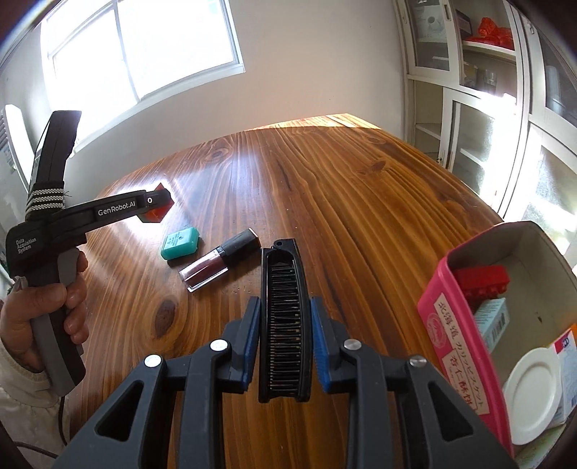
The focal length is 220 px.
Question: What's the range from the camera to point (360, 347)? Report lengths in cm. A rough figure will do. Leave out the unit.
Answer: 7

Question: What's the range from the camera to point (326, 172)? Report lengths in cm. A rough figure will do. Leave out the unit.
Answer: 34

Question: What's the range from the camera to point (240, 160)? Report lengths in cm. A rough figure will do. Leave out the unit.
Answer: 45

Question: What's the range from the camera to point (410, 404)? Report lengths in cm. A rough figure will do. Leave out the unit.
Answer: 5

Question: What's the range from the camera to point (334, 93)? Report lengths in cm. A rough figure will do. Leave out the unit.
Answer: 102

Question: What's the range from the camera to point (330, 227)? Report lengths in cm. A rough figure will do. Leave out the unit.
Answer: 25

